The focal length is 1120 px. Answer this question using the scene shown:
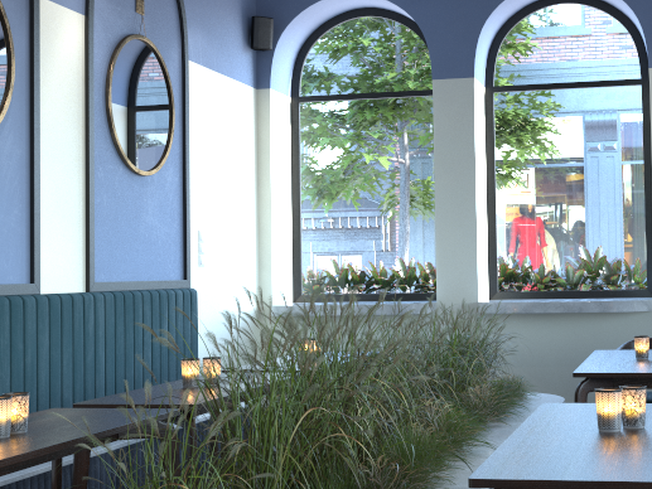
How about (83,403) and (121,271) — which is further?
(121,271)

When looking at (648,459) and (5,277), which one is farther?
(5,277)

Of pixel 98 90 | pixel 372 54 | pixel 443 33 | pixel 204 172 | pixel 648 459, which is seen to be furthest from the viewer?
pixel 372 54

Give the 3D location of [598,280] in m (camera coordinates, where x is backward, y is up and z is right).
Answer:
(-8.47, -0.28, 2.10)

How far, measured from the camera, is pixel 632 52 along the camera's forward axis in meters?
8.42

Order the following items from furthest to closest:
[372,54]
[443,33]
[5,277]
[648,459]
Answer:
[372,54] > [443,33] > [5,277] > [648,459]

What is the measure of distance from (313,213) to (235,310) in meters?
1.26

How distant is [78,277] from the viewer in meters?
6.25

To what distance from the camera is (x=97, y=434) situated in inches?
138

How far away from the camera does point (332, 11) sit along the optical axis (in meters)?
9.03

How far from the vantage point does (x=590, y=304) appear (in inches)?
303

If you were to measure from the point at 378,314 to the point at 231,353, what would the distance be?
1100 mm

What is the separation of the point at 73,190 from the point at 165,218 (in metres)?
1.11

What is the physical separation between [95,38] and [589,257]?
13.4 ft

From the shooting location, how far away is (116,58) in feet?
21.8

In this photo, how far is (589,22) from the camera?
8531 mm

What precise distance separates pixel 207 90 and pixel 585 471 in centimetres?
580

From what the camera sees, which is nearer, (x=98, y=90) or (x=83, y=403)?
(x=83, y=403)

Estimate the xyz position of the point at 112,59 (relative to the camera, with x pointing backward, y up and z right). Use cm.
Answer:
(-660, 107, -122)

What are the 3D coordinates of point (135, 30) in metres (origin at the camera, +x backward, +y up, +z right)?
(-6.92, 1.30, -1.14)

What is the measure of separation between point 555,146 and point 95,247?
12.6ft

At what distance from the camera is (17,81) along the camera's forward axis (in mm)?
5720

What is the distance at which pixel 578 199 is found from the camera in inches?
336
